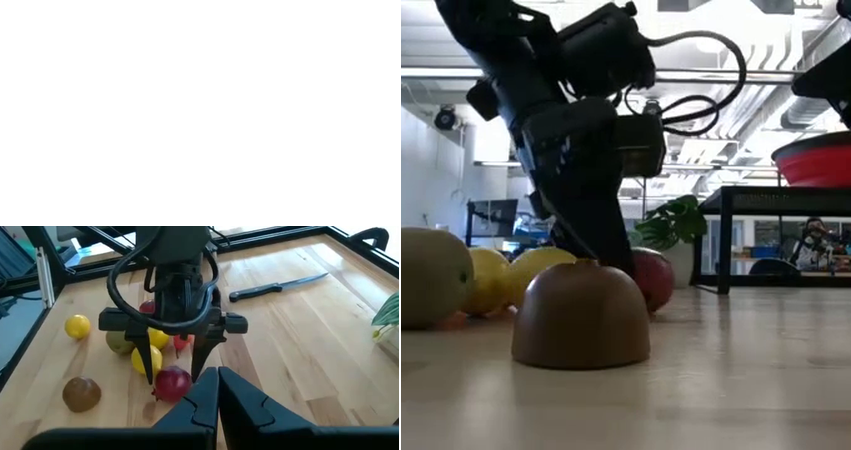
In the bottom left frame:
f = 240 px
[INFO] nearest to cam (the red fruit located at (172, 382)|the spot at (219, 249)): red fruit located at (172, 382)
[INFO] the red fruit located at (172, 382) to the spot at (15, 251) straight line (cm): 331.6
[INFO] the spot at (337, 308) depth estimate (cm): 41.6
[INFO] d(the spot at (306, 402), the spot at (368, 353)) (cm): 12.4
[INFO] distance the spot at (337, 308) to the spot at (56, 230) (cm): 82.3
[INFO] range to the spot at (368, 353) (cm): 33.7
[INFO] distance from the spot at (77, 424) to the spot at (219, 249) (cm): 52.1
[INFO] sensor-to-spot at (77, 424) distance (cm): 31.8
